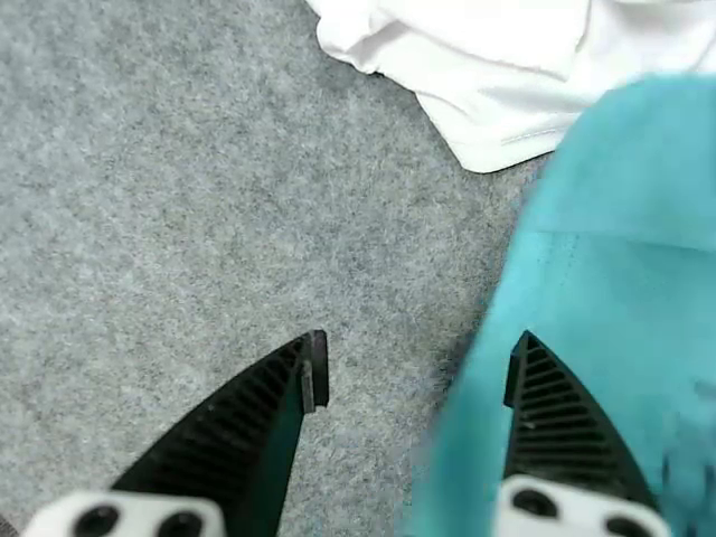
what depth is the crumpled white shirt at (492, 57) at
Options: 0.30 m | 0.09 m | 0.17 m | 0.05 m
Answer:
0.17 m
From where this photo was taken, how far away is point (135, 66)?
Options: 0.17 m | 0.30 m
Answer:
0.17 m
Which one is more in the foreground, point (137, 411) or point (410, 60)?
Options: point (410, 60) | point (137, 411)
Answer:
point (410, 60)
How far away from the viewer does point (289, 104) sit?
Options: 0.24 m | 0.17 m
Answer:
0.17 m
